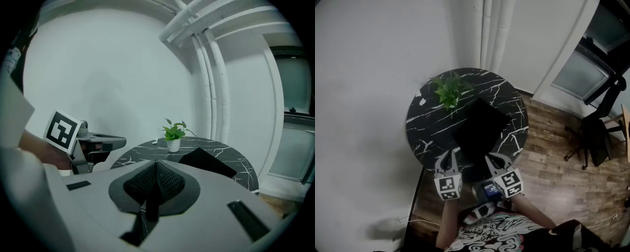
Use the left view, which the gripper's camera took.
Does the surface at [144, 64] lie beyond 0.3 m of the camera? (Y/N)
Y

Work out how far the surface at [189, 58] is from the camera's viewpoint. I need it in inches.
35.6

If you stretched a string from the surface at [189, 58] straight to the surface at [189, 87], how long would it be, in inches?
21.6

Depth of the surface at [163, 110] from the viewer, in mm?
775

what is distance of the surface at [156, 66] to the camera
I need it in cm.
68.3

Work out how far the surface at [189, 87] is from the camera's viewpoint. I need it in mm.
951

